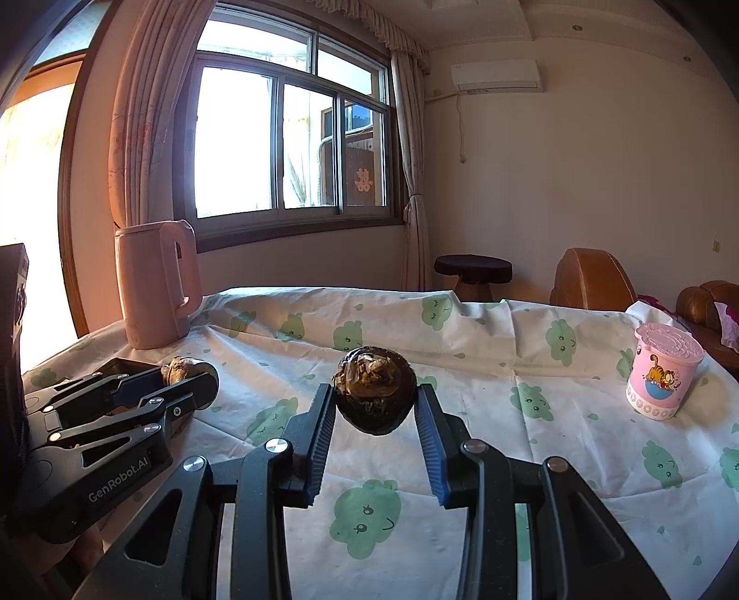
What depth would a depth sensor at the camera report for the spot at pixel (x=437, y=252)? 2522 mm
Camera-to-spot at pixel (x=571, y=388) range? 262 mm
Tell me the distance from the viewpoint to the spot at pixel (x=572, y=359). 289 mm
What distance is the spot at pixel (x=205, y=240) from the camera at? 1086 mm
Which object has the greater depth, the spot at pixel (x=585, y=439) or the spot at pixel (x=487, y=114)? The spot at pixel (x=487, y=114)
